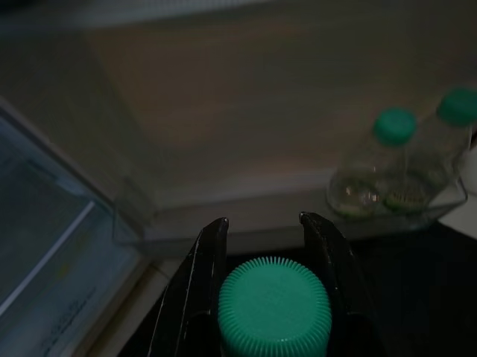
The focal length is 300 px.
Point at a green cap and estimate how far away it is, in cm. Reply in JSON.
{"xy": [273, 305], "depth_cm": 7.2}
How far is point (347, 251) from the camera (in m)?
0.082
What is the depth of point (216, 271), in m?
0.079
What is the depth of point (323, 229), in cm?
9.1
